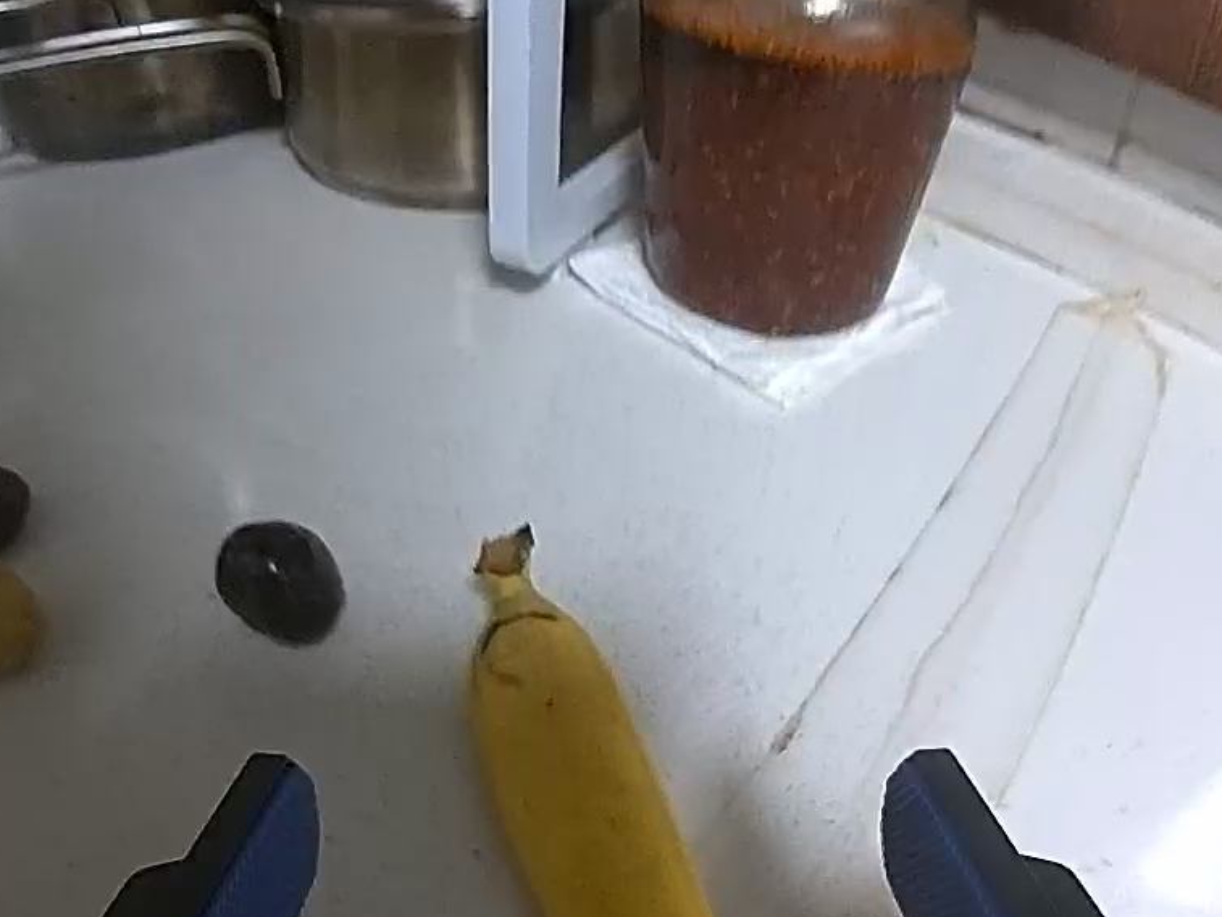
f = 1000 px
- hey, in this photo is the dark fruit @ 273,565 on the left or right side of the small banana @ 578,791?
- left
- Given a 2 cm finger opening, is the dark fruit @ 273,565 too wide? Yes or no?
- yes
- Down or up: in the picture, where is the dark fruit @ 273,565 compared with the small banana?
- up
